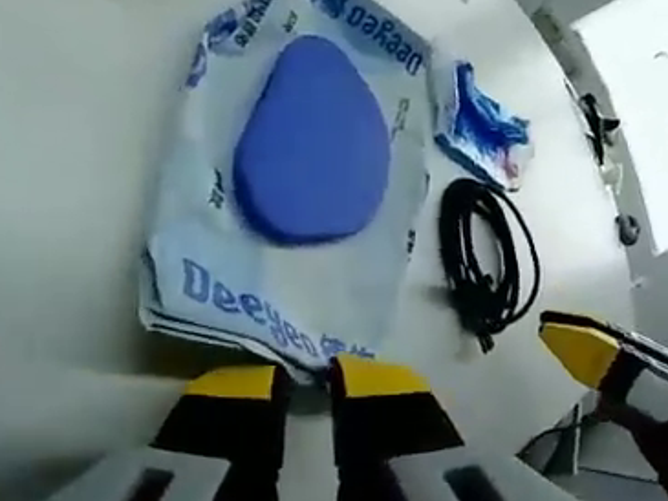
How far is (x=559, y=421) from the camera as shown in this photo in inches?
13.24

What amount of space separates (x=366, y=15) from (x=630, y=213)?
2.515 m

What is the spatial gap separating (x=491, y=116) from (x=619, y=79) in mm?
2742

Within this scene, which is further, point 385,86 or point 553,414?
point 553,414

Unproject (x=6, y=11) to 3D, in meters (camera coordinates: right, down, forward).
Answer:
(-0.118, -0.079, 0.079)

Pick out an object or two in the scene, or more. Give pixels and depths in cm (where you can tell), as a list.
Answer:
- wet wipes pack (302,172): 14.9 cm
- small blue packet (484,123): 28.9 cm
- black cable (489,258)

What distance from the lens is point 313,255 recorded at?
0.494 feet

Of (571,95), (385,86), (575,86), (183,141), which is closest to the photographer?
(183,141)

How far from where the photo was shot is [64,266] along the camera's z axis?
0.302 ft

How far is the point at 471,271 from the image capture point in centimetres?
21.7

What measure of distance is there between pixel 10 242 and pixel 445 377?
209 mm

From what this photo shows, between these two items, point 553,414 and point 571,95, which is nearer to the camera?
point 553,414

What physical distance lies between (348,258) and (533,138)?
0.443 m

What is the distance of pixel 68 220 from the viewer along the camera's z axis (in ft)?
0.310

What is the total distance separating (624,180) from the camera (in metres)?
1.933

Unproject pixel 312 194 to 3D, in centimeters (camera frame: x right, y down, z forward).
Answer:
(-0.9, -2.2, 15.1)

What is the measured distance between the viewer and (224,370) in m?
0.104

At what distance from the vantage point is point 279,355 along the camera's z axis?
116mm
